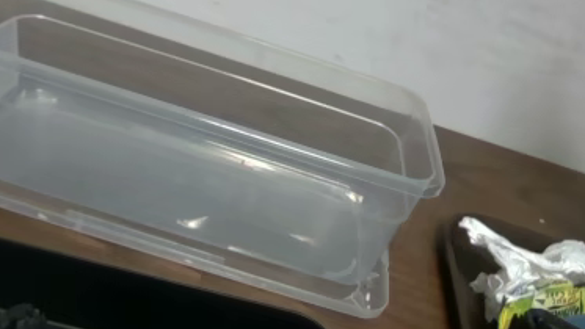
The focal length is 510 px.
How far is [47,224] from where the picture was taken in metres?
0.314

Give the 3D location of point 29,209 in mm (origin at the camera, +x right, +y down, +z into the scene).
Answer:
(-167, 28, 317)

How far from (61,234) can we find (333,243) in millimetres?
170

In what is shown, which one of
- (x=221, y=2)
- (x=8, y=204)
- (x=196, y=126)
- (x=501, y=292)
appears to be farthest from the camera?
(x=221, y=2)

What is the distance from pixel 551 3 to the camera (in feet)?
1.812

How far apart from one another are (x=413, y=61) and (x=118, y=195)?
397 millimetres

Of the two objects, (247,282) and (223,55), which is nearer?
(247,282)

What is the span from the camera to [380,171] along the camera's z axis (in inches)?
11.10

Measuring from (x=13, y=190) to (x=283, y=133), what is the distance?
0.197m

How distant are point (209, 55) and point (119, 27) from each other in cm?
7.2

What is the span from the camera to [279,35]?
23.29 inches

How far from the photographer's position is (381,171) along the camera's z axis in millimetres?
282

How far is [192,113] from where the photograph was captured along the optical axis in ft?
0.900

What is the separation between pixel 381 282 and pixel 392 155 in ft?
0.305

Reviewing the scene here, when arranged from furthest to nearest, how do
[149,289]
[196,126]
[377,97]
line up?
[377,97] > [196,126] > [149,289]

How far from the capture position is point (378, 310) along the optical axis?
0.332 metres

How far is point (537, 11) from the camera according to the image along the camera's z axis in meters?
0.557

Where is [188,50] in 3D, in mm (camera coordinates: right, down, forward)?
(-80, -87, 389)

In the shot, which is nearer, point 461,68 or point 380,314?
point 380,314

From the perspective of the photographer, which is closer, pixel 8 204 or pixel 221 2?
pixel 8 204

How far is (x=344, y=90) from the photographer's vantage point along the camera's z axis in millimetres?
384

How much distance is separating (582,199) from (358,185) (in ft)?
1.350

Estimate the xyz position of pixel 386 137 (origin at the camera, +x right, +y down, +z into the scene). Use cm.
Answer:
(7.2, -2.1, 39.2)
